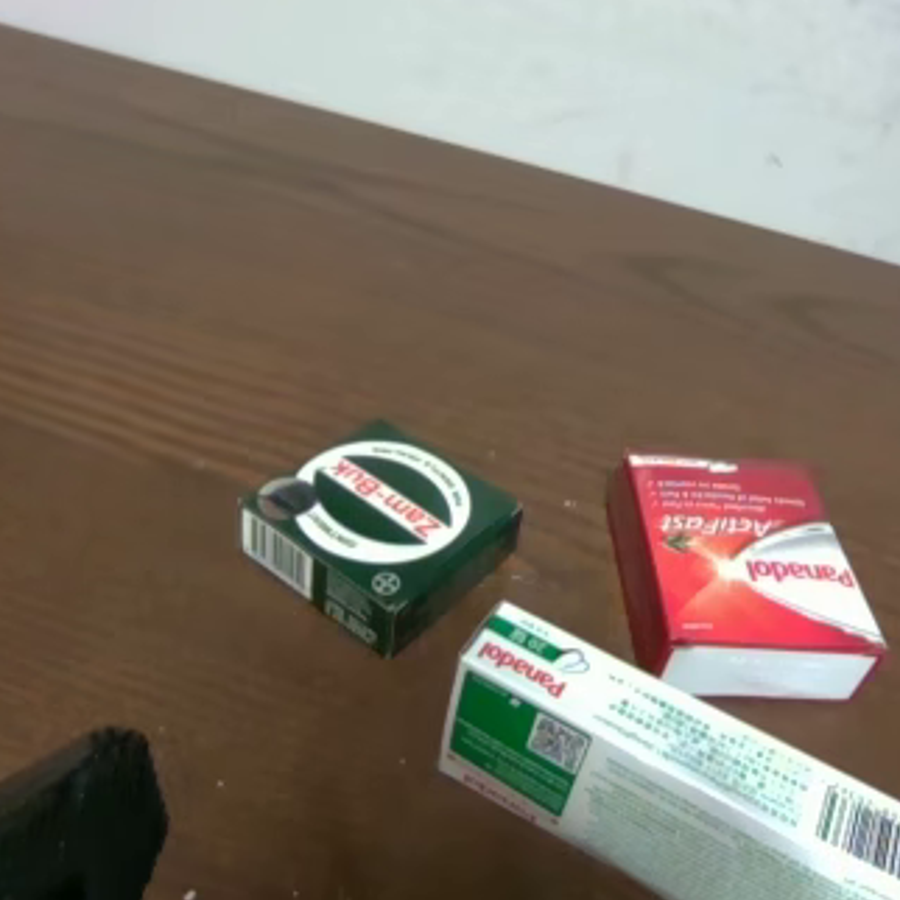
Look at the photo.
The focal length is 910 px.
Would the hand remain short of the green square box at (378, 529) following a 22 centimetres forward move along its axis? No.
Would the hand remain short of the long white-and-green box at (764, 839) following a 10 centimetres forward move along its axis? No.
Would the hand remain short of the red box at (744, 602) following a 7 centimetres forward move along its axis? Yes.
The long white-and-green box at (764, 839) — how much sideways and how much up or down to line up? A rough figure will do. Right by 4 centimetres, down by 9 centimetres.
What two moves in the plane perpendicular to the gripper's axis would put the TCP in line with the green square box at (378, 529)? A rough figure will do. Left by 6 centimetres, down by 7 centimetres.
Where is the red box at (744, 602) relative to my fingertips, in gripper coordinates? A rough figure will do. Right by 5 centimetres, down by 9 centimetres, forward by 16 centimetres.
